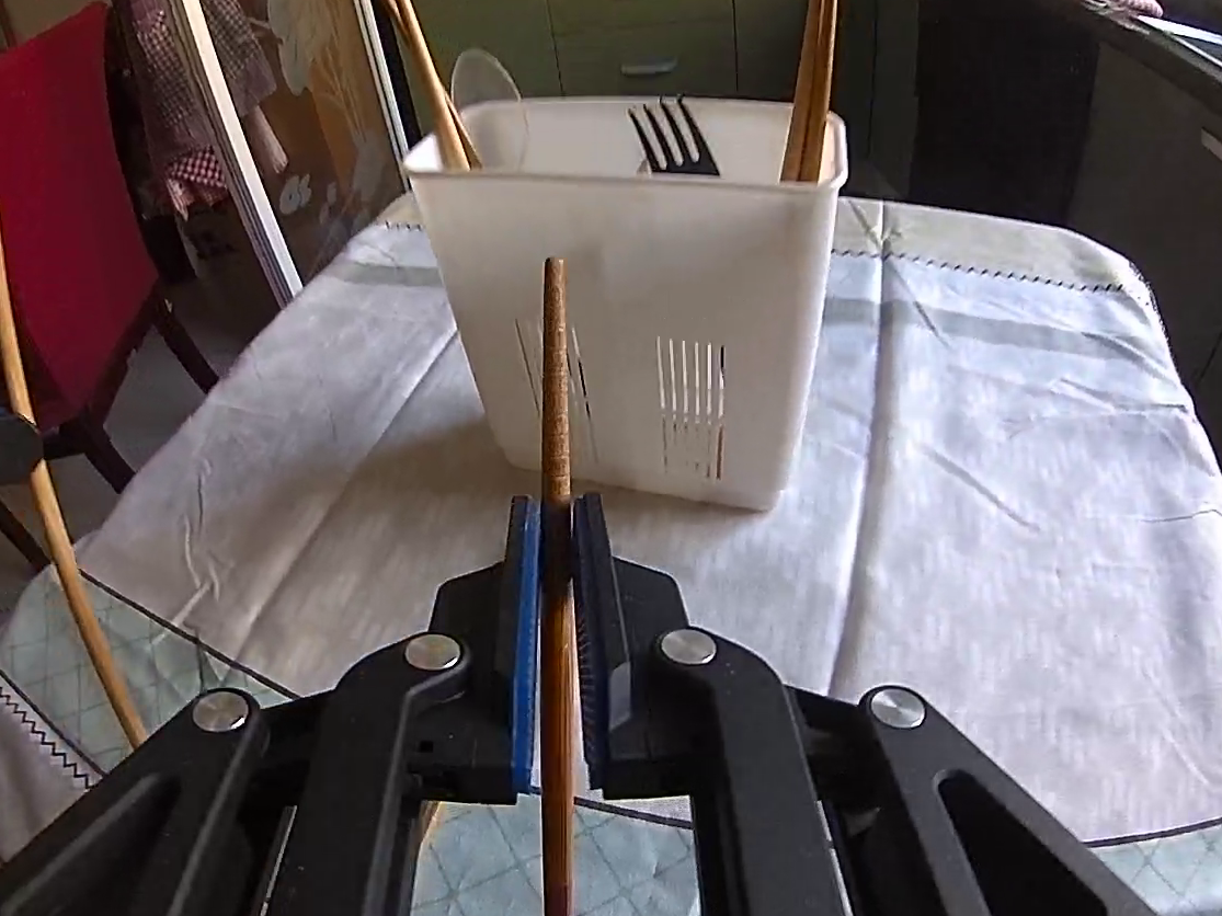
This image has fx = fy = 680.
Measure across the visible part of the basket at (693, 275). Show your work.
Physical size ≈ 13.6 cm
Edge pixels: (434, 251), (821, 315)
Apparent size = √((821 - 434)² + (315 - 251)²) = 392 px
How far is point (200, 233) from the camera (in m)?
1.979
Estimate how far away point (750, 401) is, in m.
0.236
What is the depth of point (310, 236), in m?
1.139
